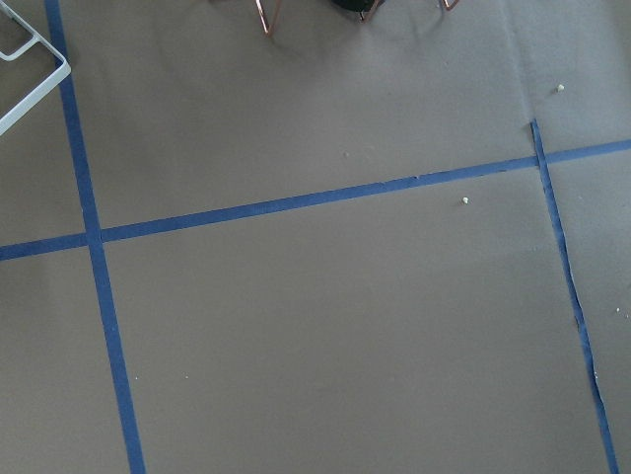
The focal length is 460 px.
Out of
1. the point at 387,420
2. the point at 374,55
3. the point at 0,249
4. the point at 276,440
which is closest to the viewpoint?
the point at 0,249

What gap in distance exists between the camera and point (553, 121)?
0.449 metres

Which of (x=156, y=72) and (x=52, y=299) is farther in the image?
(x=156, y=72)

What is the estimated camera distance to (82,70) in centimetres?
34.4

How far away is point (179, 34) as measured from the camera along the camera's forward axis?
365 mm

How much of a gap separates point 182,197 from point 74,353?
135mm

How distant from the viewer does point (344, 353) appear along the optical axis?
374 mm

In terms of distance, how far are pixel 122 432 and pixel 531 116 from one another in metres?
0.447

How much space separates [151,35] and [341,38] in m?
0.158

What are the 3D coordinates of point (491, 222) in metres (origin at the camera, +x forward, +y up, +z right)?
(0.421, 0.016, 0.161)

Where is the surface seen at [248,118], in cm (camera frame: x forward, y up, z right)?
(37.3, 9.8, -5.4)

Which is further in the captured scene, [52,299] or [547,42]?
[547,42]

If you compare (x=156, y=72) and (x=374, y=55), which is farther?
(x=374, y=55)

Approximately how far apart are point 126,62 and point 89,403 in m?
0.254

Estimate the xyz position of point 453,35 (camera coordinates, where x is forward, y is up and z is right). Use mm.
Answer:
(430, 192, 129)

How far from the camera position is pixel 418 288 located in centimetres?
39.6

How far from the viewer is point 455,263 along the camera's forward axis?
0.407 m

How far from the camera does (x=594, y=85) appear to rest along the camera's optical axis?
0.466 m

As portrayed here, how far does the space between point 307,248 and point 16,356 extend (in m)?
0.221

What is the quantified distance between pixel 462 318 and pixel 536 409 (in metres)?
0.110

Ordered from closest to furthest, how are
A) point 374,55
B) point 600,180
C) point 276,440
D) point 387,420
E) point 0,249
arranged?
point 0,249 < point 276,440 < point 387,420 < point 374,55 < point 600,180

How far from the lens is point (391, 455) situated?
37.6 centimetres

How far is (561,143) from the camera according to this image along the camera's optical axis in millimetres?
449
